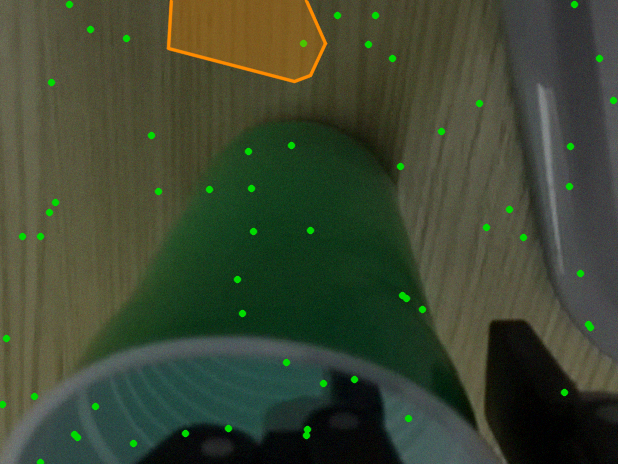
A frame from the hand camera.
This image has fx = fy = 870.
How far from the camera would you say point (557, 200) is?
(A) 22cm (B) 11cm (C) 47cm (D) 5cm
A

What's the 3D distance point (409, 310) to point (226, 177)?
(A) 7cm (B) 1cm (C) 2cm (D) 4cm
A

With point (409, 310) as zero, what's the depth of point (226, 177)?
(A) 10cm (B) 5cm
B

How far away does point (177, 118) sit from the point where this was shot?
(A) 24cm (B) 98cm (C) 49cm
A

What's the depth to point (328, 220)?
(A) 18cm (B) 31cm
A

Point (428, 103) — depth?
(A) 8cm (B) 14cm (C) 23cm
C

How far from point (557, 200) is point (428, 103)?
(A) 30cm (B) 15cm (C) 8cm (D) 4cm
D

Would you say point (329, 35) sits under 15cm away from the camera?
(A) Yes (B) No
B

